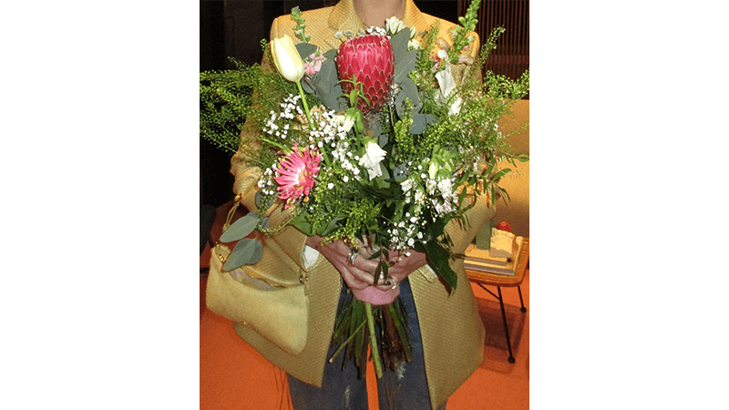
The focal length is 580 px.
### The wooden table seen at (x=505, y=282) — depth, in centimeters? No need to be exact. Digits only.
219

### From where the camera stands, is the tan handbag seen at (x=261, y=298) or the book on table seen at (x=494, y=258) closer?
tan handbag

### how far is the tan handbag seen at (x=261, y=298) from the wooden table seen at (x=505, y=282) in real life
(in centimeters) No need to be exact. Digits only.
134

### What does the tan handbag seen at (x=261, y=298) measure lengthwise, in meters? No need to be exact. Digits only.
0.22

